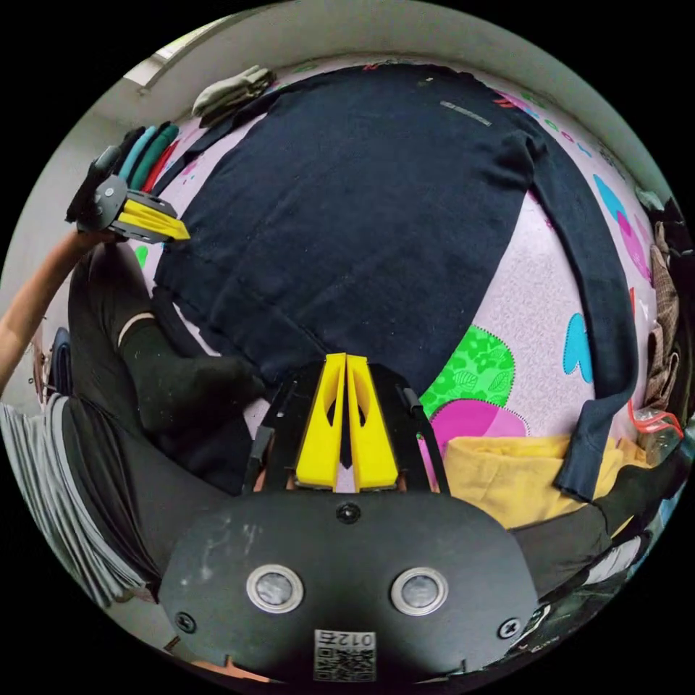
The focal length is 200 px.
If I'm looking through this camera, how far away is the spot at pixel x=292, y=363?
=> 0.241 m
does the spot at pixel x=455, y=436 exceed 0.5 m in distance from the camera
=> nope
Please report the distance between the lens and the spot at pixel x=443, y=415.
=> 0.216 m
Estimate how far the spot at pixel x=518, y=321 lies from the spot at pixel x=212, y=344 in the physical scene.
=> 0.423 m
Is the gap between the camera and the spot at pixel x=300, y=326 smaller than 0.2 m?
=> nope
